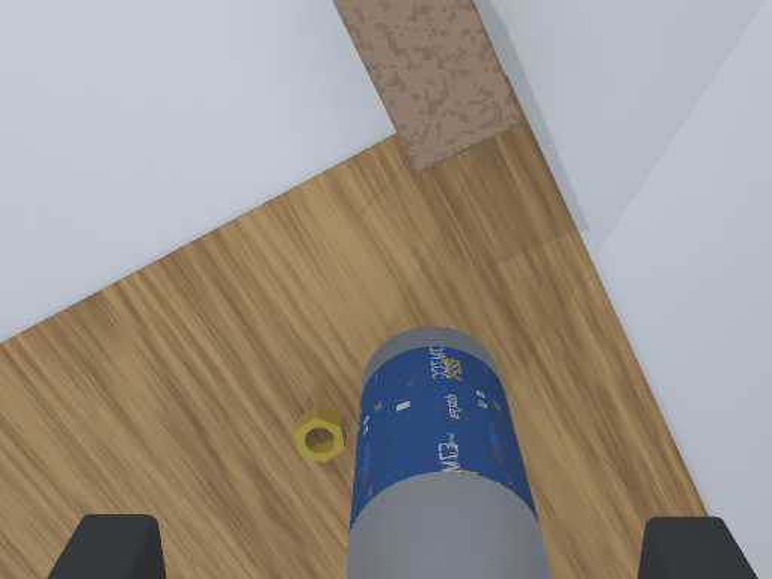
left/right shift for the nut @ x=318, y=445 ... Left: 2.8 centimeters
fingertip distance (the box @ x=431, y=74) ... 12.5 centimeters
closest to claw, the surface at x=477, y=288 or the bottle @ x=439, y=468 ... The bottle @ x=439, y=468
